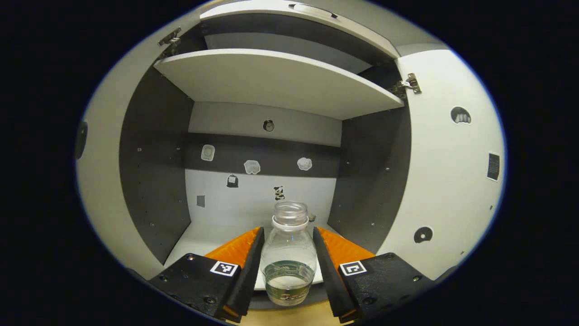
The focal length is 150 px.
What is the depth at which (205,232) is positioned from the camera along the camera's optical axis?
32.5 cm

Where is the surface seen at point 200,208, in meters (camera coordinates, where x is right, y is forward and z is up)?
(-0.264, 0.356, -0.149)

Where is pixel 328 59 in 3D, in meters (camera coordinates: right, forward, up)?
(0.111, 0.294, 0.341)

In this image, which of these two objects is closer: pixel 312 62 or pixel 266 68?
pixel 312 62

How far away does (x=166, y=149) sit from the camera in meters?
0.22

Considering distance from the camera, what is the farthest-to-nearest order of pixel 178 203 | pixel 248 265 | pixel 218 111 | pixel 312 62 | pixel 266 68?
pixel 218 111 > pixel 178 203 > pixel 266 68 > pixel 312 62 > pixel 248 265

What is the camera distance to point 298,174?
0.41 meters

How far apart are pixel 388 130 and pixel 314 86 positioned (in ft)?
0.65

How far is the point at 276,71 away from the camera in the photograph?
0.19m

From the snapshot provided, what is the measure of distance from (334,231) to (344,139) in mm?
336

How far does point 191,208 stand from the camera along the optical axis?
349mm

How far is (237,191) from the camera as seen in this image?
379 mm

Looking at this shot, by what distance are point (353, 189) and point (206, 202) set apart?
424mm

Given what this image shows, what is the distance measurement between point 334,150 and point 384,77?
29.8 centimetres

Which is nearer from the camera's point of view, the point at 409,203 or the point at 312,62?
the point at 312,62

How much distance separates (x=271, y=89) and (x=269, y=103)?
0.284 feet

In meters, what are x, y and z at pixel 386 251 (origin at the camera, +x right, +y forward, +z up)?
(0.206, 0.197, -0.208)

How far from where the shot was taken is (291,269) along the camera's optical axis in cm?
9.7

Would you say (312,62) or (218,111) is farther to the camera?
(218,111)

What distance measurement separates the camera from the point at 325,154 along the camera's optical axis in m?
0.43

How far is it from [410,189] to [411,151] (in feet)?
0.27

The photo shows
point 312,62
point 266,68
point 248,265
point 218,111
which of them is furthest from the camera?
point 218,111

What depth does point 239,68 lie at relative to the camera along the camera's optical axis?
0.18 metres
